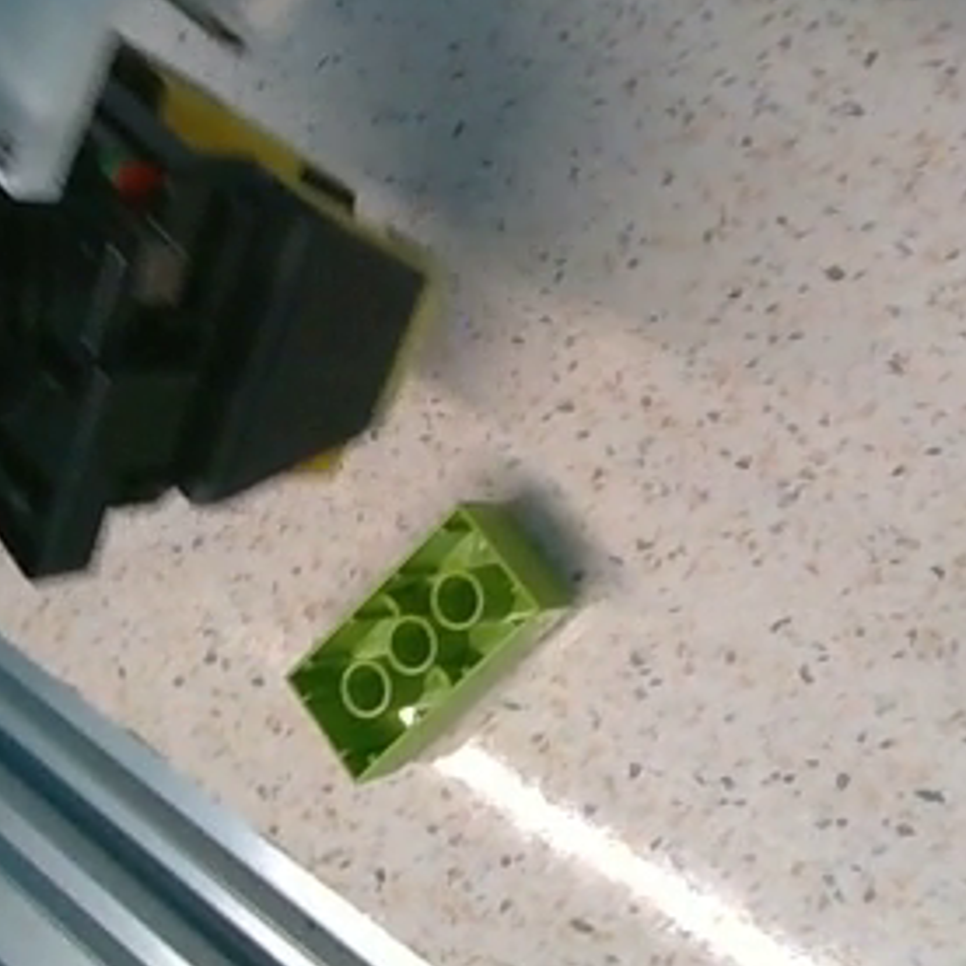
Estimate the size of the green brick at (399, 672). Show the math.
True span ≈ 6.7 cm
Opposite edges: (329, 743), (527, 545)
Span in the image = √((527 − 329)² + (743 − 545)²) = 280 px
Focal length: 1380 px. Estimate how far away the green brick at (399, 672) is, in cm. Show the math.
Distance from the camera = focal length × true span ÷ span in the image = 1380 × 6.7 ÷ 280 = 33.0 cm
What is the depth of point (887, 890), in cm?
28.1
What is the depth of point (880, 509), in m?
0.291
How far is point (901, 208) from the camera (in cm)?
29.7
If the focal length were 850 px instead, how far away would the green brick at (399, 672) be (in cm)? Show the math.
Distance from the camera = focal length × true span ÷ span in the image = 850 × 6.7 ÷ 280 = 20.3 cm
